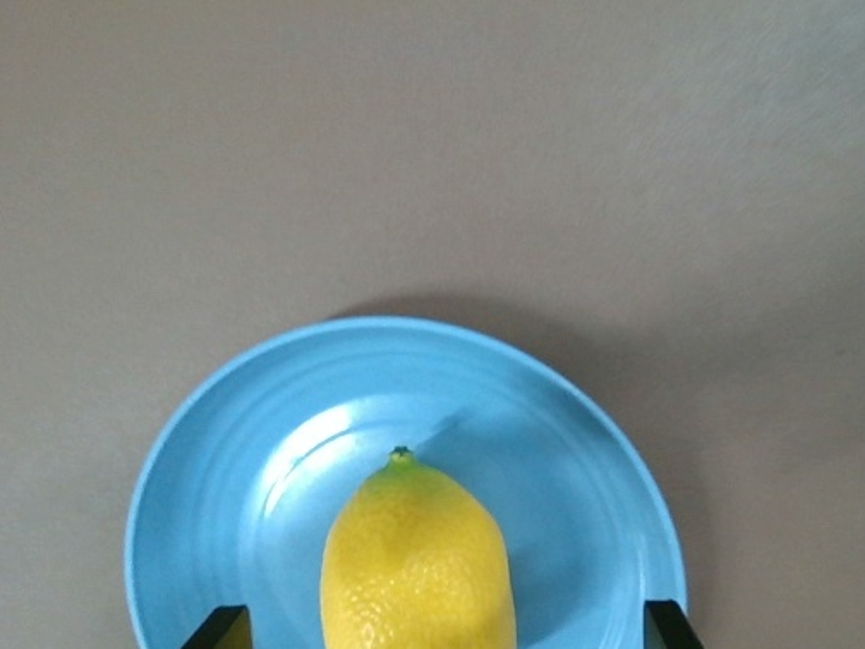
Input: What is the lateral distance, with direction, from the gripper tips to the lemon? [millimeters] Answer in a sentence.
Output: The left/right displacement of the lemon relative to the tool tip is 10 mm left.
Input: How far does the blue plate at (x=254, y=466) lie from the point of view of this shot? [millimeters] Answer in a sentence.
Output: The blue plate has a depth from the camera of 237 mm.
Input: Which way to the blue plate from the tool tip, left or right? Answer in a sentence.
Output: For alignment with the blue plate, the direction of travel is left.
